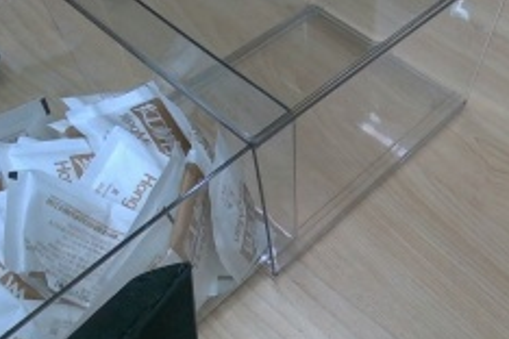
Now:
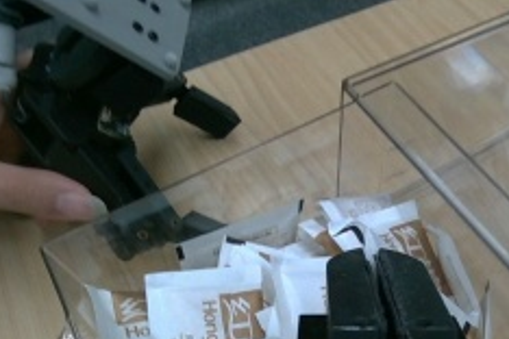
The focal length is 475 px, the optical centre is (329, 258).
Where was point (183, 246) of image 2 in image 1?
out of view
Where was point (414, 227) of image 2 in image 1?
[154, 103]
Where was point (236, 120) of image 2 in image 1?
out of view
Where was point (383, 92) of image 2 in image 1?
out of view
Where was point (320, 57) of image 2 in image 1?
out of view
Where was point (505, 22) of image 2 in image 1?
out of view
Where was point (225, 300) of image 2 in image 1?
out of view
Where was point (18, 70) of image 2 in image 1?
out of view
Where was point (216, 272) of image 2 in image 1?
out of view
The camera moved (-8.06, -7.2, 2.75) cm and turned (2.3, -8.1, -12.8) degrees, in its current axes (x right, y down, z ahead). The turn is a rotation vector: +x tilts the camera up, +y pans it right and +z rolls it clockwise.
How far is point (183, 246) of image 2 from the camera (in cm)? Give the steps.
Match in image 1: out of view, so can't triangulate
Estimated depth: about 22.2 cm
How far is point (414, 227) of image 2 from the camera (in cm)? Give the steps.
Match in image 1: (154, 103)
Lens distortion: small
Without the rotation = (154, 103) rotated by (-2.3, 8.1, 12.8) degrees = (262, 103)
Parallax in x = 262 - 414 = -152 px
Pixels from centre = 262 - 329 = -67 px
Depth = (focal length * move right - pixels from centre * move ahead) / parallax = (475 * (-8.06) - (-67) * 2.75) / (-152) = (-3828.5 - (-184.25)) / (-152) = -3644.25 / (-152) = 24.0 cm
